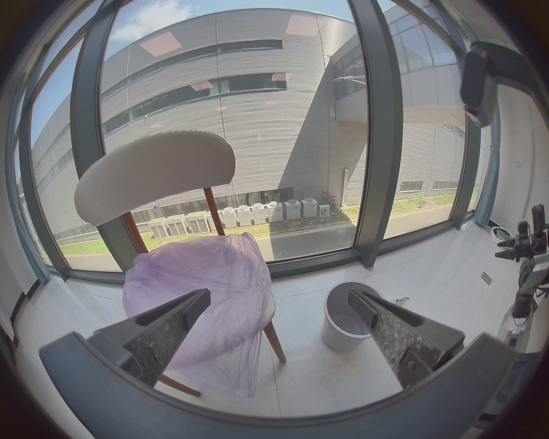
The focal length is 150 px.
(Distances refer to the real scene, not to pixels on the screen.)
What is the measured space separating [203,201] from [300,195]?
0.485 m

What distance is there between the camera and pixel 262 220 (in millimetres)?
782

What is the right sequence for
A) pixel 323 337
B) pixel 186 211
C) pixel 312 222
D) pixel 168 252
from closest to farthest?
pixel 168 252 → pixel 323 337 → pixel 186 211 → pixel 312 222

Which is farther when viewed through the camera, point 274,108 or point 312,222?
point 312,222

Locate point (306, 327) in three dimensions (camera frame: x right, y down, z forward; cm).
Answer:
(14.1, 48.5, 56.9)

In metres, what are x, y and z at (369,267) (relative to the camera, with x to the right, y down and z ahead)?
(0.608, 0.308, 0.827)

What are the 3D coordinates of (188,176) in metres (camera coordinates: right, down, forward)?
(-0.240, -0.119, 0.370)

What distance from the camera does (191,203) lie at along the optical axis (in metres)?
0.675

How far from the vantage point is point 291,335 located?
543 millimetres

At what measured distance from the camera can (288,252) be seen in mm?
897

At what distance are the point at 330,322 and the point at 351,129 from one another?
0.820m

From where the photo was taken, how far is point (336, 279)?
0.792 metres

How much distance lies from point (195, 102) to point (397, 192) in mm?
1247

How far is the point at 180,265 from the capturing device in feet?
0.981

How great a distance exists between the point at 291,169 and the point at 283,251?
1.574 feet

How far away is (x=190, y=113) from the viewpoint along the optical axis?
0.504 m

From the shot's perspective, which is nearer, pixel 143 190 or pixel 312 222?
pixel 143 190

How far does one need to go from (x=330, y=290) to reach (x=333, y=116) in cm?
74.3

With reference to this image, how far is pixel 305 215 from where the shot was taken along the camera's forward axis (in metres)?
0.800

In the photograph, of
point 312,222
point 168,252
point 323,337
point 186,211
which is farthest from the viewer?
point 312,222

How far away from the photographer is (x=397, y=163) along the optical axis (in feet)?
1.759

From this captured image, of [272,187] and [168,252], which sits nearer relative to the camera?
[168,252]

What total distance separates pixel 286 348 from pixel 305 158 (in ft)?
2.760
